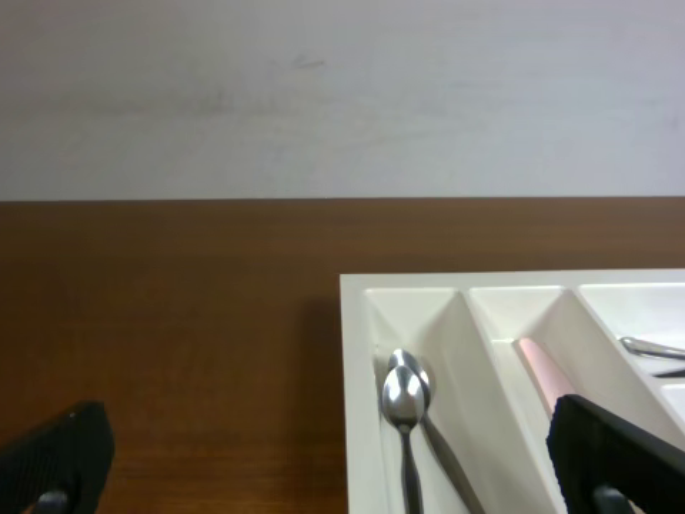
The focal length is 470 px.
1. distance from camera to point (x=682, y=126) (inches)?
around 22.6 inches
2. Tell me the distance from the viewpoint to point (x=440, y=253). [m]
around 0.490 meters
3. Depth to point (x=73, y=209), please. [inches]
around 23.3 inches
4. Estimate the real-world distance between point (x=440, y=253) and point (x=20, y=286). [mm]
around 419 millimeters
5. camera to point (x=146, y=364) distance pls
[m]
around 0.349 meters
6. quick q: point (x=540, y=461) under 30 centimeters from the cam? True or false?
true
